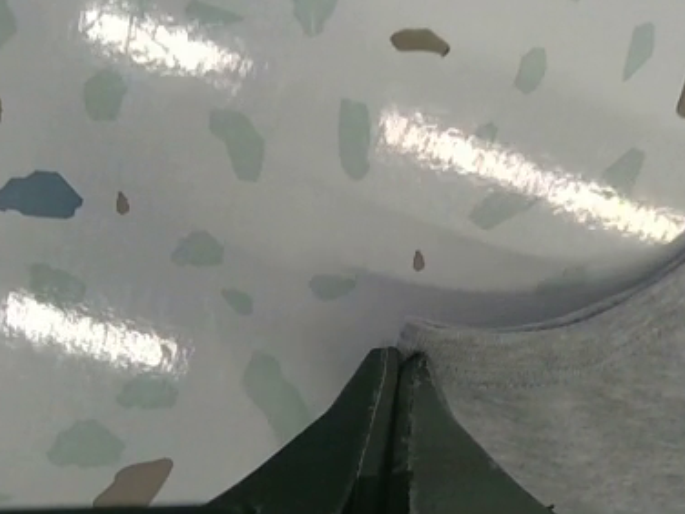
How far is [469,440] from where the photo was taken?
0.312 ft

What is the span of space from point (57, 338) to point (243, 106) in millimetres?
72

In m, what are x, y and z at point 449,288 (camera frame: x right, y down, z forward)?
(0.028, 0.008, 0.182)

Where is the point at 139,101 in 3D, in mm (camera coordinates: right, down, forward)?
(-46, -36, 171)

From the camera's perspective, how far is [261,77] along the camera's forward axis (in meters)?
0.171

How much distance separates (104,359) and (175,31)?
8.1cm

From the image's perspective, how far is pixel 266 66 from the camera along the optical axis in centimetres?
17.0

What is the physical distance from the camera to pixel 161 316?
0.182 metres

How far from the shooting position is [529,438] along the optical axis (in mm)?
190

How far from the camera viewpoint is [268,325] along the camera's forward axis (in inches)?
7.19

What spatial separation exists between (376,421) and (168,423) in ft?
0.320

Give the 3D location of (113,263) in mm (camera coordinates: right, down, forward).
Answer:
(-54, 1, 179)

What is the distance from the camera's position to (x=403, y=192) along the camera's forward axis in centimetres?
17.7

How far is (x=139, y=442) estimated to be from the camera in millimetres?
188

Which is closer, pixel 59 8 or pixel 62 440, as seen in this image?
pixel 59 8

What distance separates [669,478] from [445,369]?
0.075 metres

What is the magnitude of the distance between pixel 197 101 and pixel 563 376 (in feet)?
0.382

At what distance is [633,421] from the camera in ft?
0.620

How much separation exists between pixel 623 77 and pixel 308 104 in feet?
0.260

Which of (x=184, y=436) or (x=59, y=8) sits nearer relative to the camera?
(x=59, y=8)
